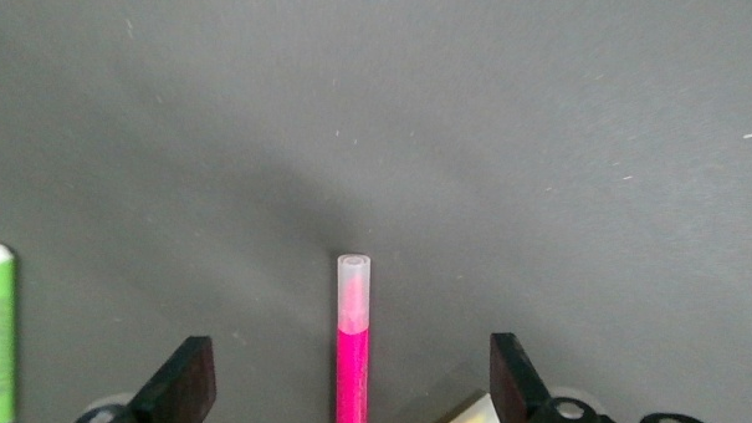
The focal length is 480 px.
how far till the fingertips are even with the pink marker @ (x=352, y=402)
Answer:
3.1 inches
